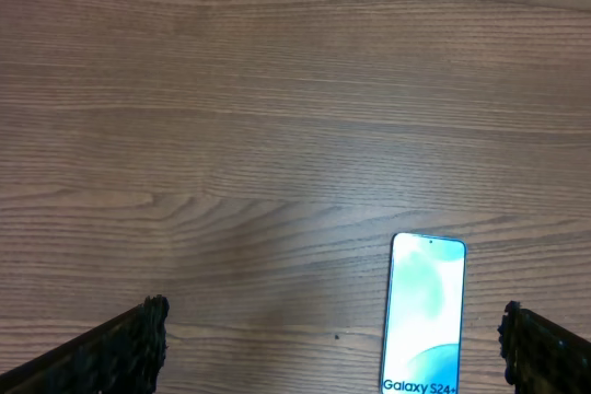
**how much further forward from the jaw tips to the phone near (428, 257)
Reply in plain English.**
Roughly 221 mm.

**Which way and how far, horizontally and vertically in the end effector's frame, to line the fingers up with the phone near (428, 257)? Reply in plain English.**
It's 90 mm to the right and 137 mm down in the gripper's frame.

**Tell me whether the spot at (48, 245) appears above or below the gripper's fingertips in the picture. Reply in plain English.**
The spot at (48, 245) appears above the gripper's fingertips in the picture.

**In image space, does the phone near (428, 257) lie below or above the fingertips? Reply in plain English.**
The phone near (428, 257) appears above the fingertips in the image.

